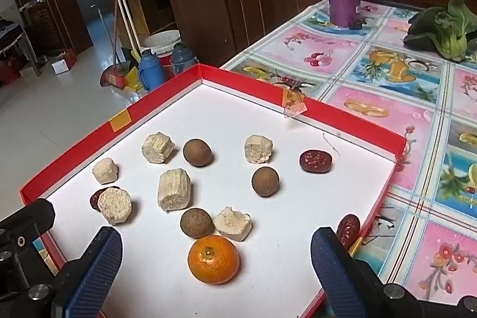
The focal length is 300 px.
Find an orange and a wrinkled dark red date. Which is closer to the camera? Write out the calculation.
Orange: at (213, 257), depth: about 17.4 cm
Wrinkled dark red date: at (313, 160), depth: about 23.6 cm
Comparison: 17.4 < 23.6
Closer: orange
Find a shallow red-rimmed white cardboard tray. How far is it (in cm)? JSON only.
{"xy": [159, 316], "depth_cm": 17.4}
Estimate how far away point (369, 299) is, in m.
0.07
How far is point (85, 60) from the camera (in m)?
2.98
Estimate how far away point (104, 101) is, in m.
2.10
